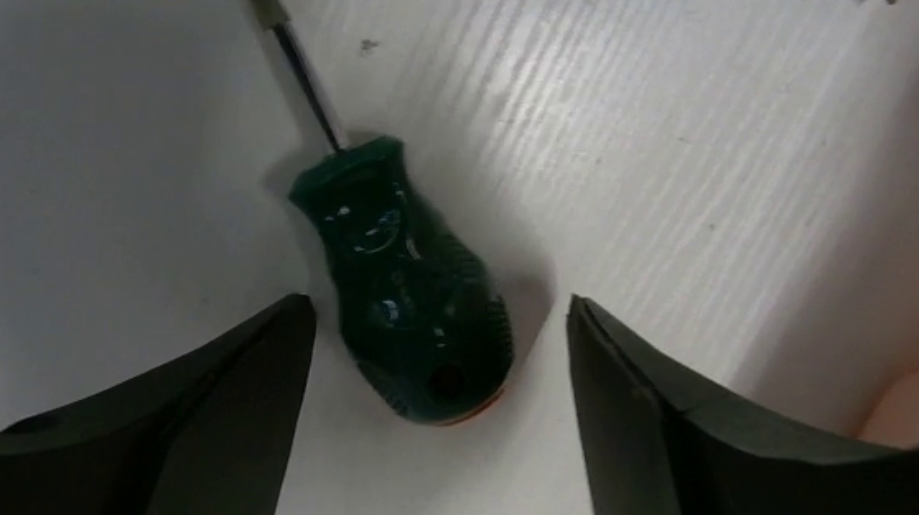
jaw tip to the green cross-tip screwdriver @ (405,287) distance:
2.6cm.
